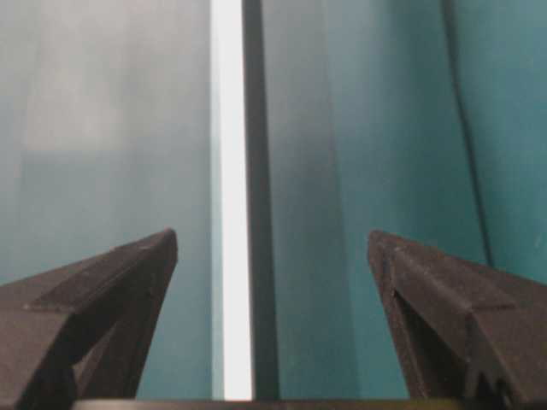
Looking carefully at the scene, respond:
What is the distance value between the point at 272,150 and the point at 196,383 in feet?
0.57

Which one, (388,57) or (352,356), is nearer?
(352,356)

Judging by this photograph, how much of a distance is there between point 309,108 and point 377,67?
0.06m

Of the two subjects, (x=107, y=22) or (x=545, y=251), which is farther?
(x=107, y=22)

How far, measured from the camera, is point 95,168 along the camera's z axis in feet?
1.36

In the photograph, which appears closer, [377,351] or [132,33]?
[377,351]

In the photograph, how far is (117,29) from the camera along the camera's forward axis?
46.0 cm

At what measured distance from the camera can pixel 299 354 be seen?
0.36 m

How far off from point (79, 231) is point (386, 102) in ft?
0.81

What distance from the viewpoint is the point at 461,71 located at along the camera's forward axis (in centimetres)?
43.6

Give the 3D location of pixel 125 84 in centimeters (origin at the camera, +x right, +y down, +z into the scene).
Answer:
(-11.5, -10.3, 44.2)

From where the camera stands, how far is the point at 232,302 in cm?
37.7

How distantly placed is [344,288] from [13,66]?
1.046 ft

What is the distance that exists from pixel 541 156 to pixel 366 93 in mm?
134

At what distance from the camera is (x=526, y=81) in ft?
1.31

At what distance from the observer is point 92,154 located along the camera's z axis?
16.52 inches

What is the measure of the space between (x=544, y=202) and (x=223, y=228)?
8.67 inches

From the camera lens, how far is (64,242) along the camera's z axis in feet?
1.29

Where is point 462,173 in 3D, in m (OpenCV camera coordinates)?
(0.140, -0.029, 0.404)

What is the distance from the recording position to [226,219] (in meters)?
0.40

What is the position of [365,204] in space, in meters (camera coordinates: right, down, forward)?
(0.068, -0.006, 0.399)
